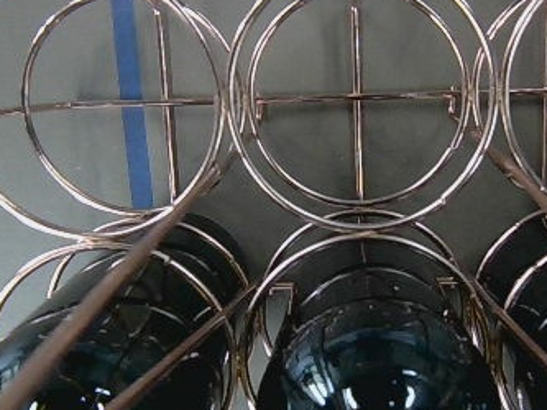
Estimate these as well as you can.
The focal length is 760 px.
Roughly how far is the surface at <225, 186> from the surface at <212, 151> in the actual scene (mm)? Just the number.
24
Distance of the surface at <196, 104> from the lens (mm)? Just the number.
360
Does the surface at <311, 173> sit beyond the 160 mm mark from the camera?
Yes
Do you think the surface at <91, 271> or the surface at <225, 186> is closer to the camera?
surface at <91, 271>
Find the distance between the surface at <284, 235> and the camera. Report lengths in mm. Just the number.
367
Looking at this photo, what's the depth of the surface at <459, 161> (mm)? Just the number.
354
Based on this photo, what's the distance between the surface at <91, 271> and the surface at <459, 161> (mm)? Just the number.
178
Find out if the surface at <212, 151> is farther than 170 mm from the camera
Yes
